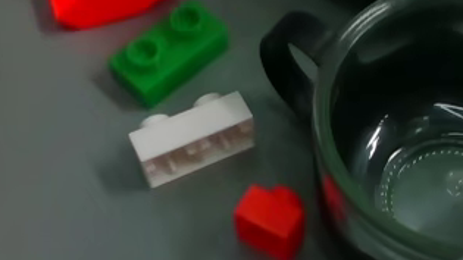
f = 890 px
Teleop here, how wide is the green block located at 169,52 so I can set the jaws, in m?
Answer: 0.017 metres
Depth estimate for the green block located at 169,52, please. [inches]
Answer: 10.0 inches
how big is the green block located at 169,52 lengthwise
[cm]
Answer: 3.2 centimetres
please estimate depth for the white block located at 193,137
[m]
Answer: 0.238 metres
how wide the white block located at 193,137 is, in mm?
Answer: 17 millimetres
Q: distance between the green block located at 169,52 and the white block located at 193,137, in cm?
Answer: 3.2 centimetres
